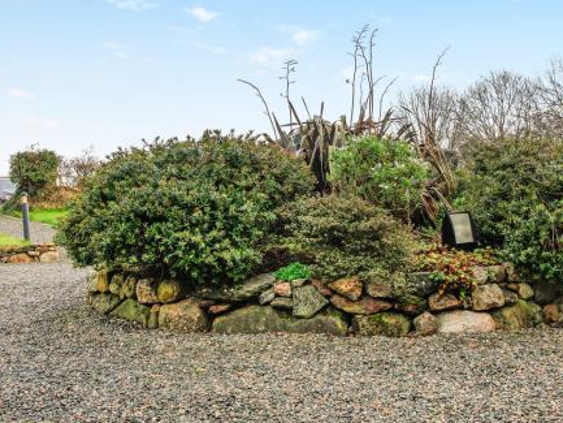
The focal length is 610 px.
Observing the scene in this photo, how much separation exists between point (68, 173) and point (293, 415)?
73.5ft

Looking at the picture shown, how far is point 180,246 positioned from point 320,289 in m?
1.26

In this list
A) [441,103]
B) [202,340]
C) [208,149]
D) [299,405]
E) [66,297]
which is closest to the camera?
[299,405]

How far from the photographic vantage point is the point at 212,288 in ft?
18.1

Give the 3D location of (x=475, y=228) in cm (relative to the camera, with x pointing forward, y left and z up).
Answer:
(596, -195, -17)

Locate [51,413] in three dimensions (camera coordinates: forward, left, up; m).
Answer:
(3.49, 1.28, -1.13)

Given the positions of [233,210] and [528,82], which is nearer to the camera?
[233,210]

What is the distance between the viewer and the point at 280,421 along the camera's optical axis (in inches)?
127

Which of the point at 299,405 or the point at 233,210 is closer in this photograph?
the point at 299,405

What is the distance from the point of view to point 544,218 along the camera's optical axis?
515cm

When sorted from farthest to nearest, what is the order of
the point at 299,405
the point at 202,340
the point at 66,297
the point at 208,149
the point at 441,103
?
the point at 441,103 > the point at 66,297 > the point at 208,149 > the point at 202,340 > the point at 299,405

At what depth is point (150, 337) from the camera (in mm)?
5255

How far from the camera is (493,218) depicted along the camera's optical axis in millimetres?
5864

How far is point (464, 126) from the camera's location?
87.4 ft

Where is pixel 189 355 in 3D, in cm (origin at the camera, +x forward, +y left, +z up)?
(463, 69, -109)

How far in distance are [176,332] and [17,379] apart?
1.47 metres

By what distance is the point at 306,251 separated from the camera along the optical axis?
5667 millimetres

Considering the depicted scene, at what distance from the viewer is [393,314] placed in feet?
16.9

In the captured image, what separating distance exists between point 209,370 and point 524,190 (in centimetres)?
332

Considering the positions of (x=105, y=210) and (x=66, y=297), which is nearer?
(x=105, y=210)

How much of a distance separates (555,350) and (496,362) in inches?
24.9

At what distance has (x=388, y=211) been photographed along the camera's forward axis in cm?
603

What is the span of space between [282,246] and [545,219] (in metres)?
2.37
